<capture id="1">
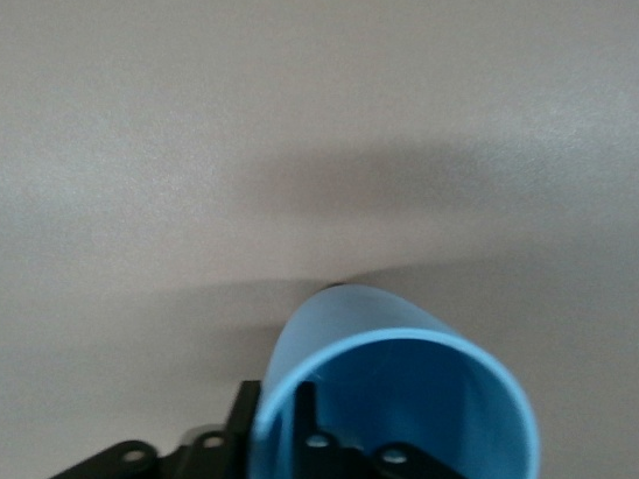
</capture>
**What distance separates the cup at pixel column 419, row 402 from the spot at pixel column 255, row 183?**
11.4 cm.

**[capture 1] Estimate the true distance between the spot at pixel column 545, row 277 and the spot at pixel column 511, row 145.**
6.4 cm.

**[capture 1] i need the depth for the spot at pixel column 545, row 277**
21.2 cm.

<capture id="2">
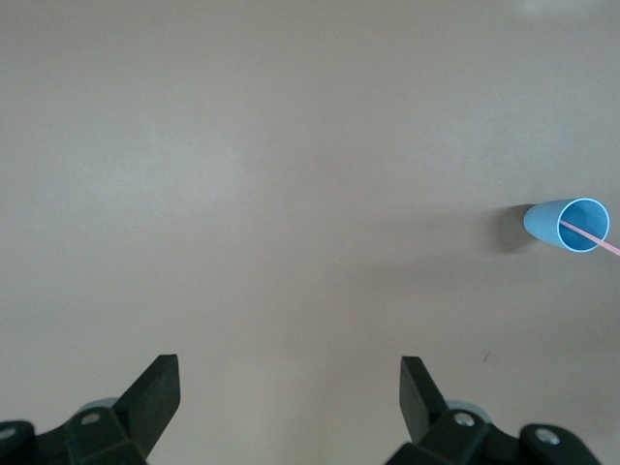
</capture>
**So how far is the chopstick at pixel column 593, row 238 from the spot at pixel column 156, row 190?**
65.5 cm.

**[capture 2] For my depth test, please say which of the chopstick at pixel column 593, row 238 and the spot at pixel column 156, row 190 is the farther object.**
The spot at pixel column 156, row 190.

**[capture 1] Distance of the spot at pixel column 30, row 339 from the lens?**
20.2 cm.

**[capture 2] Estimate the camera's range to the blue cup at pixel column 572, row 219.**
59.2 cm.

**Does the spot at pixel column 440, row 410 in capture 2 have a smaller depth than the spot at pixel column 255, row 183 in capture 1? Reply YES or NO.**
YES.

